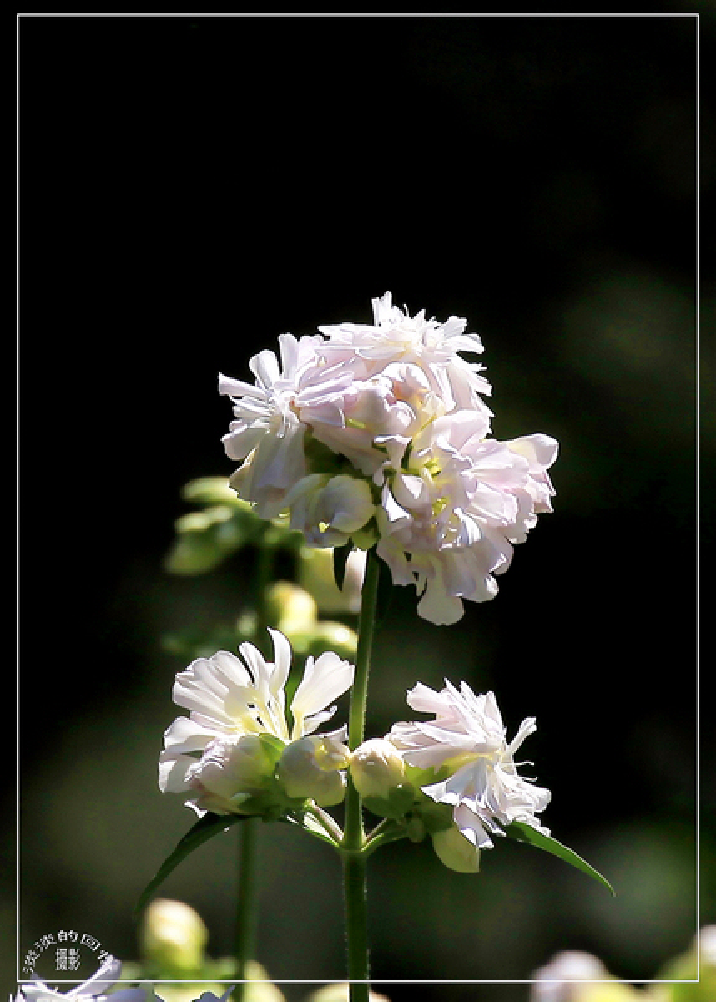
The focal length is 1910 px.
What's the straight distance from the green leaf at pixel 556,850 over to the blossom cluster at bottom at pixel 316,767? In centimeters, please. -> Somewhere around 5.8 cm.
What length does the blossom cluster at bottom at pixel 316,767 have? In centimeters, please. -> I'd guess 8.3 cm.
